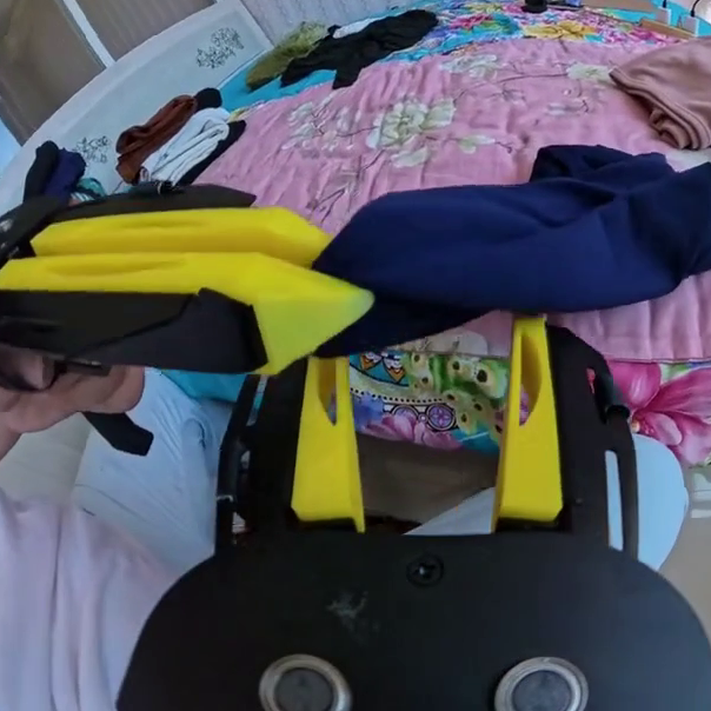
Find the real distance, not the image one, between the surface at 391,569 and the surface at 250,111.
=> About 142cm
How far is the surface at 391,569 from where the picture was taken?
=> About 5cm
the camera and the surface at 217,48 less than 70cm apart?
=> Nope
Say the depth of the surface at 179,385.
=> About 62cm
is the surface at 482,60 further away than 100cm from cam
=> Nope
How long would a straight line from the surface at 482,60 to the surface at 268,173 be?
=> About 59cm
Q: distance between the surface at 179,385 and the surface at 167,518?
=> About 30cm
